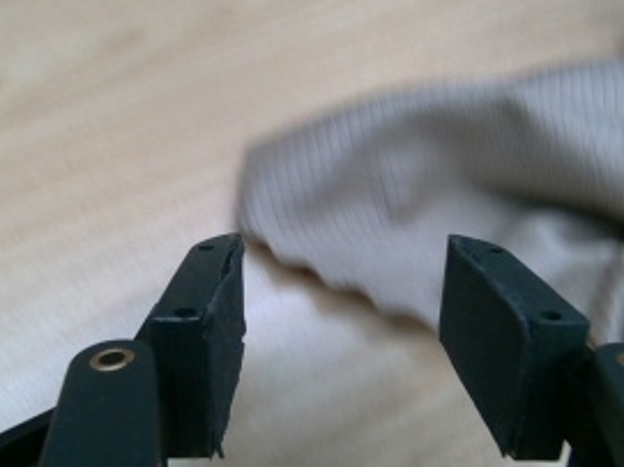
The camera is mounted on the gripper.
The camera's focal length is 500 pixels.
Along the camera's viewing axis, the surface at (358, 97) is 17.0 cm out.
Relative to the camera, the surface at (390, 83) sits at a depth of 17.5 cm.
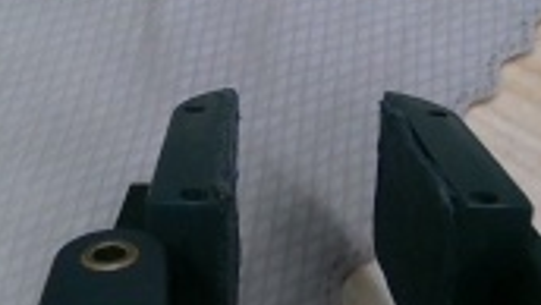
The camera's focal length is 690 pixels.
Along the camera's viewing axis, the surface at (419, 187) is 8.0 cm out.
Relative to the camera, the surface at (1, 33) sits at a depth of 14.0 cm.
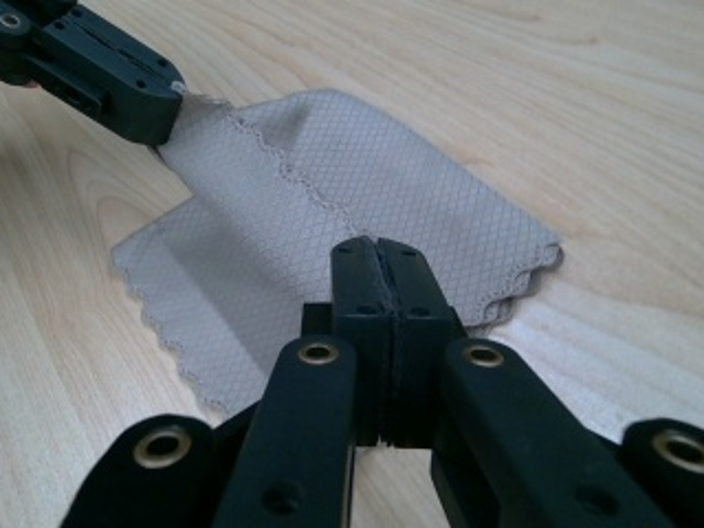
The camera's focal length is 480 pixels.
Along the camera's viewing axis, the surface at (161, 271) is 18.1 cm out.
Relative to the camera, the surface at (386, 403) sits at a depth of 8.1 cm.
